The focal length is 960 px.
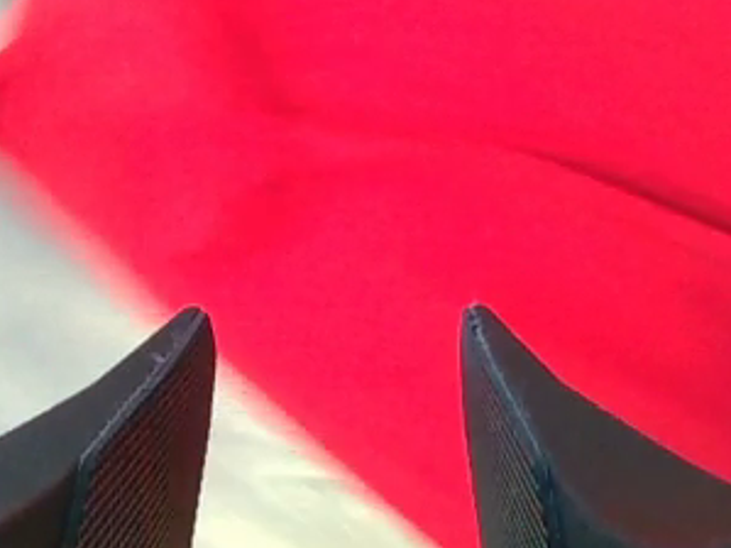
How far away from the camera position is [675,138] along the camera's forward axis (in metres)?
0.237

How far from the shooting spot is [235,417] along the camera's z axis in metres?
0.373

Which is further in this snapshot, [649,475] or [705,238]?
[705,238]

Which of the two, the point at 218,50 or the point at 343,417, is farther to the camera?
the point at 218,50

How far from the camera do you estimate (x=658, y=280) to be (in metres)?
0.245

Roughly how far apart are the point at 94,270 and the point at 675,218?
0.926 feet

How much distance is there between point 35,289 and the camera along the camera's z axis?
0.479m

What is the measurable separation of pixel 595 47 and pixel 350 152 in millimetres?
98

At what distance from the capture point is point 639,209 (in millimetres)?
247

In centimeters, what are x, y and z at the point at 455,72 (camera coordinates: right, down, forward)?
(2.8, -6.2, 29.1)

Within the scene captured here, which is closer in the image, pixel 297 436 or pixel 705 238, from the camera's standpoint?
pixel 705 238

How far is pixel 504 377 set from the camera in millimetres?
111

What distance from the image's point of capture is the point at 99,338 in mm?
439

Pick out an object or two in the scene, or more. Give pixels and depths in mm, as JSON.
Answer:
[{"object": "red t-shirt", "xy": [612, 196], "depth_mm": 253}]

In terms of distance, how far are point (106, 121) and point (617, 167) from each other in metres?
0.249

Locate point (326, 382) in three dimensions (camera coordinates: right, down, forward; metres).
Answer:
(-0.013, 0.037, 0.333)

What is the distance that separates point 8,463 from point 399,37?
0.241m

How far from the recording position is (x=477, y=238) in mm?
287
